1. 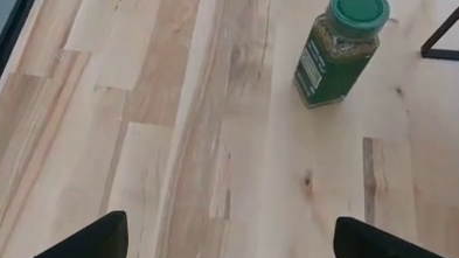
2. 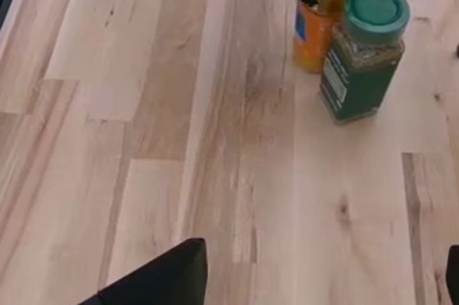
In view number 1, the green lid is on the right.
